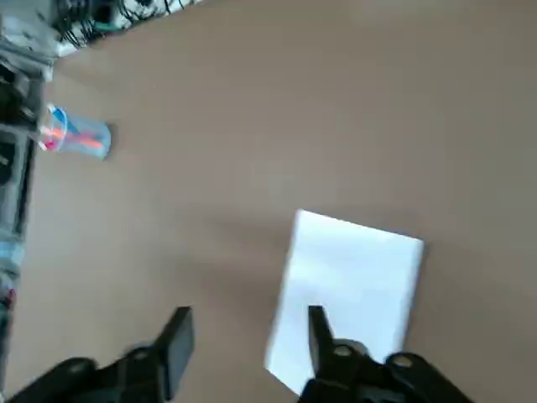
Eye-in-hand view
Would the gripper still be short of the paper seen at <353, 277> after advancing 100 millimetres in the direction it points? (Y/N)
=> Y.
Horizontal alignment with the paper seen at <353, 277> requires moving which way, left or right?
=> right
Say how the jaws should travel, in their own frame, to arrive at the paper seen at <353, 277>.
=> 101 millimetres to the right, 52 millimetres down, 201 millimetres forward.
